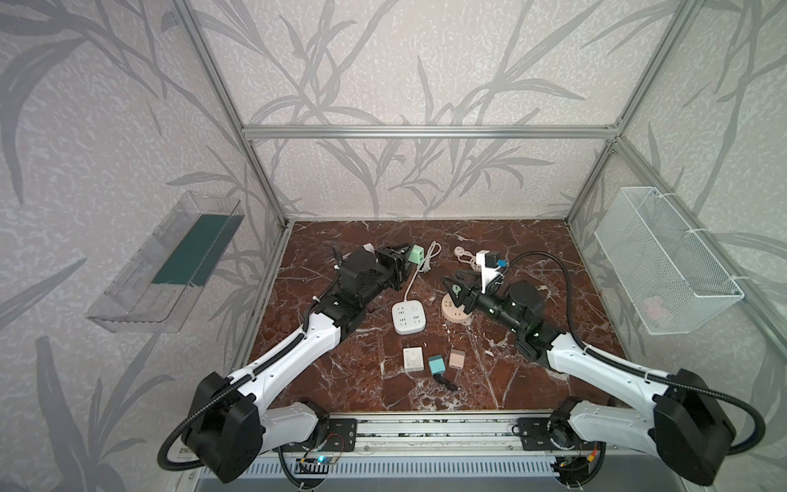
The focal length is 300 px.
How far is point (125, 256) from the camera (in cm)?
59.8
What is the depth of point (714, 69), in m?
0.686
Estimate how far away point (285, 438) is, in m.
0.567
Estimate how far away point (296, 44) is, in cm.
79.8
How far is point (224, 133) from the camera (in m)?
0.913
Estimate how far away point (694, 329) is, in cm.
70.7
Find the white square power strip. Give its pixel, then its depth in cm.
(409, 316), 93.5 cm
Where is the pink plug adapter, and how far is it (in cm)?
(457, 359), 86.2 cm
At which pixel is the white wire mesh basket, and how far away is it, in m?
(684, 292), 0.615 m
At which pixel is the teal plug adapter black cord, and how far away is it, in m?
(436, 363), 0.854 m
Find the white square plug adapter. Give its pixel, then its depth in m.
(413, 358), 0.853 m
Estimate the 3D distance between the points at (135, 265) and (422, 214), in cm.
91.1
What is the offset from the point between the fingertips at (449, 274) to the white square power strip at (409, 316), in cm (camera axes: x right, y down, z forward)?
-10.2, 14.8, 18.1
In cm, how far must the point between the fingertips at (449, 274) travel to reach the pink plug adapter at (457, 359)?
27.8
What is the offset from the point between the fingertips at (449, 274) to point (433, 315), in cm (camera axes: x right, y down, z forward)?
-2.5, 15.0, 21.6
